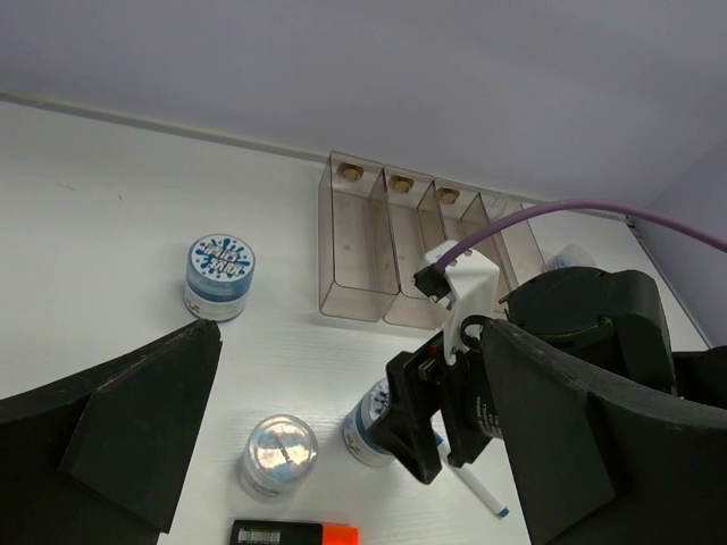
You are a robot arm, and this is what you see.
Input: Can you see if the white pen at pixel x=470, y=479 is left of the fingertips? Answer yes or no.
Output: No
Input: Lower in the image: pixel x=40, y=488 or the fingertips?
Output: Pixel x=40, y=488
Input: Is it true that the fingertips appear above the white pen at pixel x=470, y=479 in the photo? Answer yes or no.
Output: Yes
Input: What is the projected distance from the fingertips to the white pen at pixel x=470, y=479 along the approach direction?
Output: 1.7 inches
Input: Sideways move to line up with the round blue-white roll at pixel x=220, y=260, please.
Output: Left 5.3 inches
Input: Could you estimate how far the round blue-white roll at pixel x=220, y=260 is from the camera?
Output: 16.8 inches
